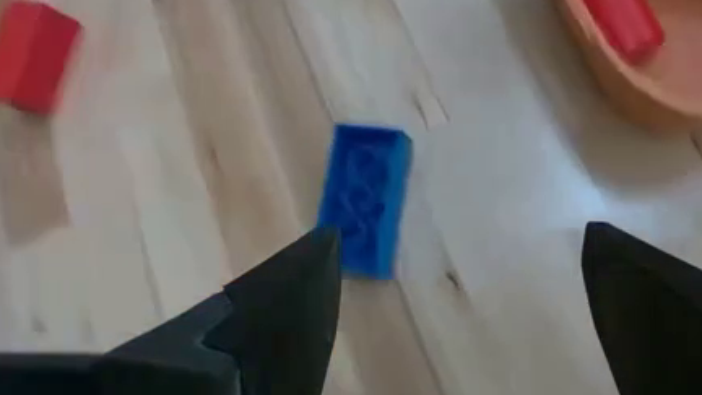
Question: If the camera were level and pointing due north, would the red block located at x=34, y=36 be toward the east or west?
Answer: west

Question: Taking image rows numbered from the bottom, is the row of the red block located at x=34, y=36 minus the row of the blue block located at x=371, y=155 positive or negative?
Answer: positive

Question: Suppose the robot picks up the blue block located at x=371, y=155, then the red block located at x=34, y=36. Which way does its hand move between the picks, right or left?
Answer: left

